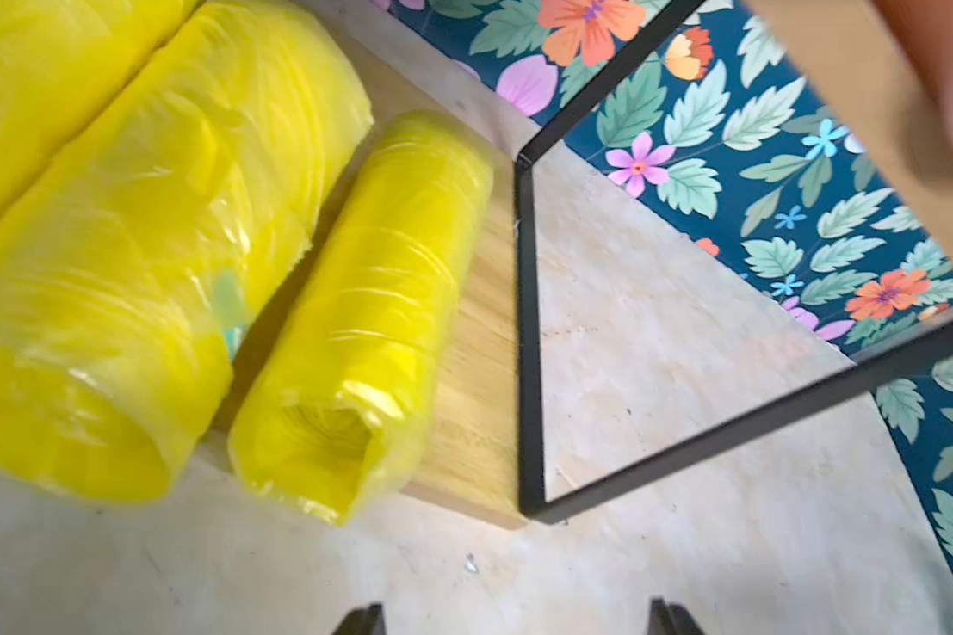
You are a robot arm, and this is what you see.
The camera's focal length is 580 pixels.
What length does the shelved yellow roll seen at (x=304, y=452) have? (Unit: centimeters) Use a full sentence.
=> Lengthwise, the shelved yellow roll seen at (x=304, y=452) comes in at around 14.5cm.
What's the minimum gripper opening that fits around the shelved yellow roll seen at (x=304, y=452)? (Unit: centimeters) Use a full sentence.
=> The real width of the shelved yellow roll seen at (x=304, y=452) is roughly 4.1cm.
